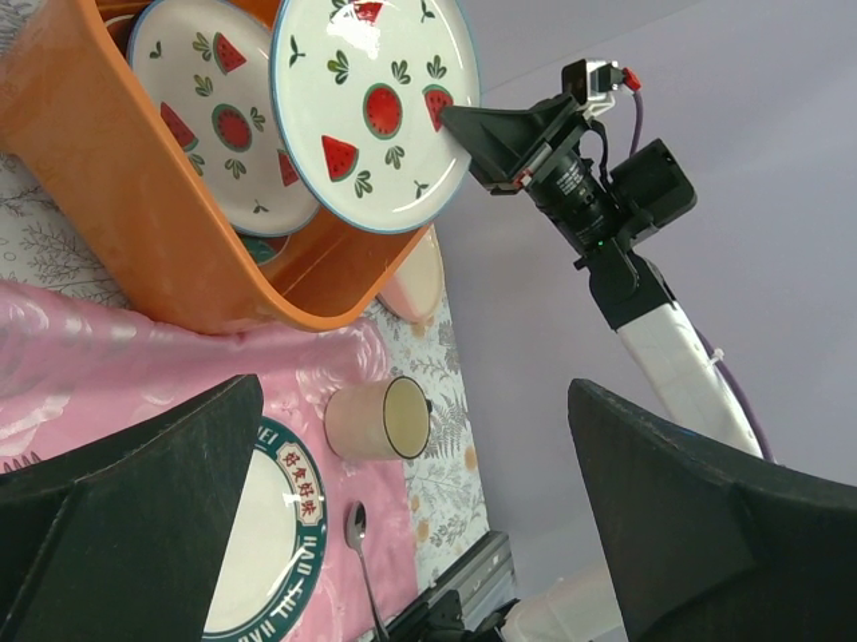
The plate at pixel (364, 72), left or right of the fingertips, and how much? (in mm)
left 40
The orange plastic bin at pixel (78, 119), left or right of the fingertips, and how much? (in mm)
left 192
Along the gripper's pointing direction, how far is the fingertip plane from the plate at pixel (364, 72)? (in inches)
12
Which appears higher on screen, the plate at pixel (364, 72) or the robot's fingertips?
the plate at pixel (364, 72)
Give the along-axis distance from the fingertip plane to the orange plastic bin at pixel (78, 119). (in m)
0.19
